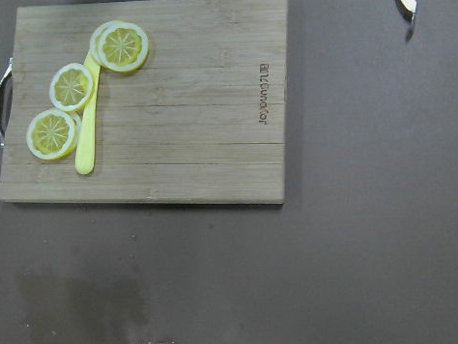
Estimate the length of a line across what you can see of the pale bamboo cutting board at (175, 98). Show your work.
Real span ≈ 32.4 cm
Edges: (12, 97), (284, 99)
Span in pixels = √((284 − 12)² + (99 − 97)²) = 272 px
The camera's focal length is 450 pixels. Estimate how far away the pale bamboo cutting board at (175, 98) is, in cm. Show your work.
Depth = focal length × real span / span in pixels = 450 × 32.4 / 272 = 53.6 cm
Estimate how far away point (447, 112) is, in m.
0.483
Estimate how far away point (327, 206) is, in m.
0.485
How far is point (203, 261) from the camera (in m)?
0.493
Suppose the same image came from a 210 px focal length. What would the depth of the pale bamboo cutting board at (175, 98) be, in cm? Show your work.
Depth = focal length × real span / span in pixels = 210 × 32.4 / 272 = 25.0 cm
